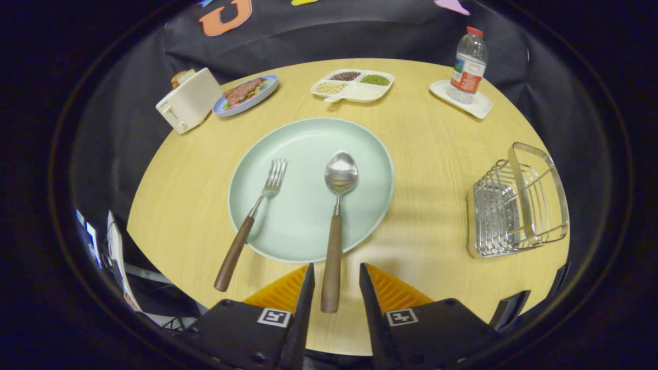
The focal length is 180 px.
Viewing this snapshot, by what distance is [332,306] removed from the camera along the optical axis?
0.326ft

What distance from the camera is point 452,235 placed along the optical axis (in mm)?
155

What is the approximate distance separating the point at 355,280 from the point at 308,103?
14.20 inches

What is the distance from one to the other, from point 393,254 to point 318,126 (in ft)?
0.71

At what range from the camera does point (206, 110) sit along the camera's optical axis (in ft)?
1.30

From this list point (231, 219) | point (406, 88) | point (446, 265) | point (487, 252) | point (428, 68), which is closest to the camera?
point (487, 252)

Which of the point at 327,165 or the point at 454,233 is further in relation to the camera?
the point at 327,165

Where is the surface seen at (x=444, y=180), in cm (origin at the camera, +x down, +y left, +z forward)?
(-0.7, -14.4, 19.2)

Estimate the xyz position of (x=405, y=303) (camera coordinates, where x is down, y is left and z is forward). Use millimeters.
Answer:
(78, -42, 73)

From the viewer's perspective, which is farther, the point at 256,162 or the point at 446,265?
the point at 256,162

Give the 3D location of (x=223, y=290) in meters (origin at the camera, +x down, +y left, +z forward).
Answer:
(0.103, 0.094, 0.109)

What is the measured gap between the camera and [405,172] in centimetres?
20.9

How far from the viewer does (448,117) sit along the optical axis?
251 mm

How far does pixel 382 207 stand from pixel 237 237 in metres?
0.15

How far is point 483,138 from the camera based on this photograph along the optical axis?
0.696ft

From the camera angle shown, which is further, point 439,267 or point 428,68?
point 428,68

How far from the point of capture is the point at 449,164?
20.2cm

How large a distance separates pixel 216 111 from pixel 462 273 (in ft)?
2.01

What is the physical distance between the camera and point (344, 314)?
0.443 feet

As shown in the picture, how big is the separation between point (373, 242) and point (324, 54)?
0.80 m

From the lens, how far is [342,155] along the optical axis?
228 millimetres

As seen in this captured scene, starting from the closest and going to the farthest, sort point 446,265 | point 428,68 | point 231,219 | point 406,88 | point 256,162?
1. point 446,265
2. point 231,219
3. point 256,162
4. point 406,88
5. point 428,68

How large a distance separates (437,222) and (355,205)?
0.10 m
